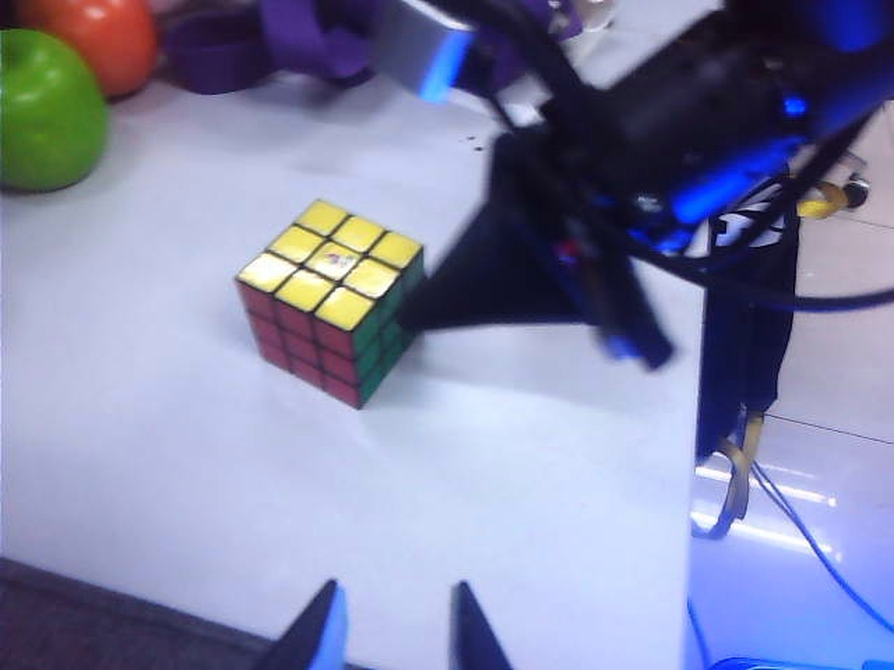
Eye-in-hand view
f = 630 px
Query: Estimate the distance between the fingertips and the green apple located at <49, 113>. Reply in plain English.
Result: About 339 millimeters from the green apple located at <49, 113>.
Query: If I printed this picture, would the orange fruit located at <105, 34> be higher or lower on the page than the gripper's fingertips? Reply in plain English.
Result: The orange fruit located at <105, 34> is higher in the picture.
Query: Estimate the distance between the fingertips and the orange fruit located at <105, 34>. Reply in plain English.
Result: About 398 millimeters from the orange fruit located at <105, 34>.
